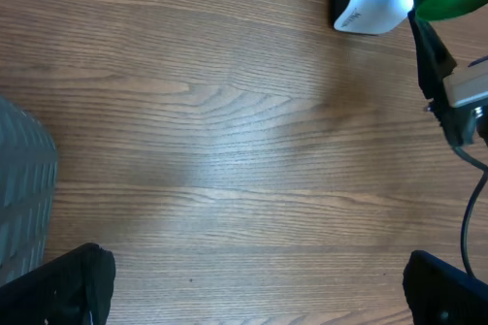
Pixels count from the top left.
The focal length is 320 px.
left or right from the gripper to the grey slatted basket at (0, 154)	left
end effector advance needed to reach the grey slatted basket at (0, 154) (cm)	8.5
